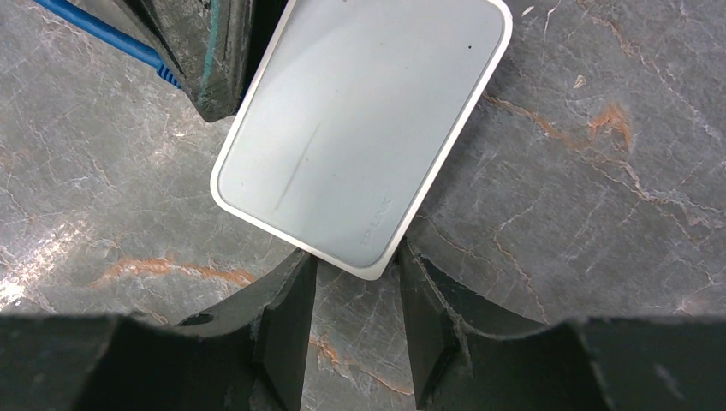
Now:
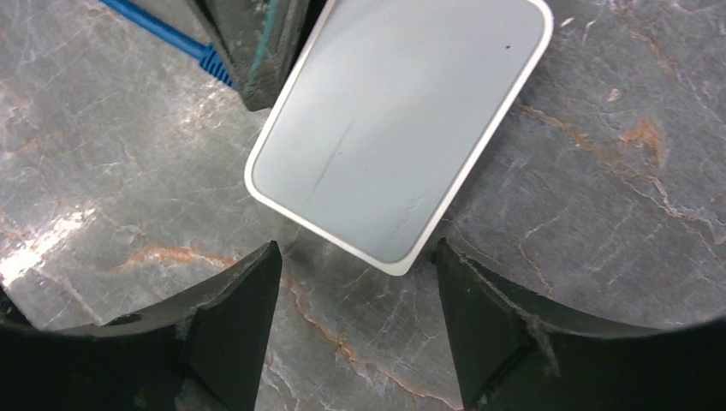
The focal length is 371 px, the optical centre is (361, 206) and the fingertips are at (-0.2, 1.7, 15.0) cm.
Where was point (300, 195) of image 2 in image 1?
[267, 203]
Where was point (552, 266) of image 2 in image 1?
[529, 257]
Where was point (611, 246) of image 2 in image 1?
[586, 233]
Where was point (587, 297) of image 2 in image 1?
[566, 286]
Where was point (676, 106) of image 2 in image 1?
[642, 89]
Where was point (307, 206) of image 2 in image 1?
[276, 214]
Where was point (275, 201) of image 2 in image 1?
[242, 211]
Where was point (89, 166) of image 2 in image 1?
[58, 182]
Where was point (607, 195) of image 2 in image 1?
[579, 182]
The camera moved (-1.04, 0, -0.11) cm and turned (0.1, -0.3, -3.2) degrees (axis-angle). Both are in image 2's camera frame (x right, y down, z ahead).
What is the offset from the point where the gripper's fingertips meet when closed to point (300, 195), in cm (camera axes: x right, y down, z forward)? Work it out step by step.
Same point in image 1: (267, 203)
Lens distortion: small
Without the rotation = (267, 203) rotated by (-0.1, 0.3, 3.2) degrees = (269, 198)
Shift in x = 269 − 300 = -31 px
Pixels from centre = 269 − 361 = -92 px
Depth = (focal length × move right − pixels from centre × move ahead) ÷ shift = (371 × (-1.04) − (-92) × (-0.11)) ÷ (-31) = (-385.84 − 10.12) ÷ (-31) = -395.96 ÷ (-31) = 12.8 cm
Right of the camera = (x − centre x) × depth ÷ focal length = (300 − 361) × 12.8 ÷ 371 = -2.1 cm
Down from the camera = (y − centre y) × depth ÷ focal length = (195 − 206) × 12.8 ÷ 371 = -0.4 cm
From the fingertips = (right, down, depth) − fingertips = (-2.1, -0.4, 12.8) − (-0.2, 1.7, 15.0) = (-1.9, -2.1, -2.2) cm
Is that point where the fingertips would close? no
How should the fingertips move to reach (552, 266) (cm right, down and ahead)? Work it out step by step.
Same point in image 1: (529, 257)
Lens distortion: small
Without the rotation = (529, 257) rotated by (-0.1, 0.3, 3.2) degrees = (528, 267)
Shift in x = 528 − 552 = -24 px
Pixels from centre = 528 − 361 = 167 px
Depth = (focal length × move right − pixels from centre × move ahead) ÷ shift = (371 × (-1.04) − 167 × (-0.11)) ÷ (-24) = (-385.84 − (-18.37)) ÷ (-24) = -367.47 ÷ (-24) = 15.3 cm
Right of the camera = (x − centre x) × depth ÷ focal length = (552 − 361) × 15.3 ÷ 371 = 7.9 cm
Down from the camera = (y − centre y) × depth ÷ focal length = (266 − 206) × 15.3 ÷ 371 = 2.5 cm
From the fingertips = (right, down, depth) − fingertips = (7.9, 2.5, 15.3) − (-0.2, 1.7, 15.0) = (8.1, 0.8, 0.3) cm
Is that point where the fingertips would close? no
